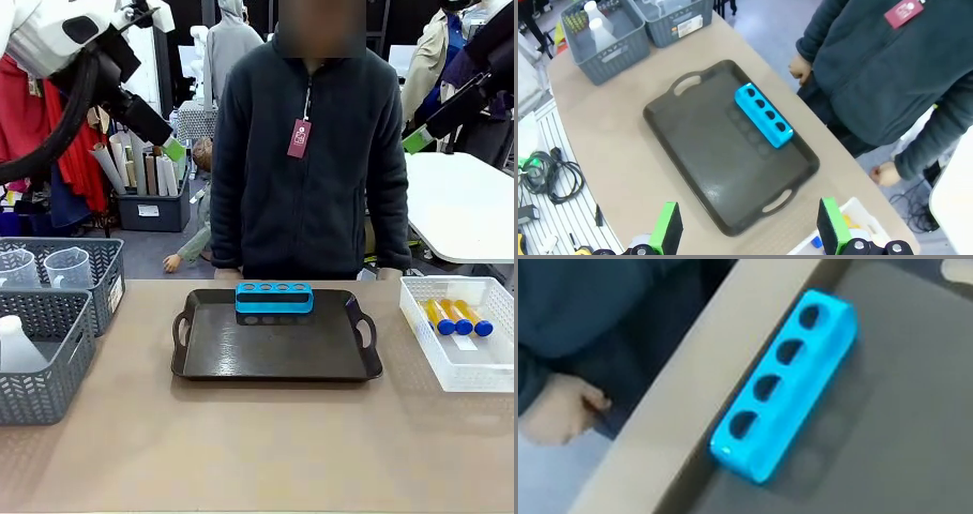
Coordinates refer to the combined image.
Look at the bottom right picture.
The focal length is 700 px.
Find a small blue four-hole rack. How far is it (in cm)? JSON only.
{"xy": [785, 381], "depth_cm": 58.4}
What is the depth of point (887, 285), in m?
0.655
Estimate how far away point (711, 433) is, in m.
0.612
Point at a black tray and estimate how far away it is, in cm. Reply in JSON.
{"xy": [946, 499], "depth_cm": 57.7}
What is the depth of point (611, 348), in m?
0.798
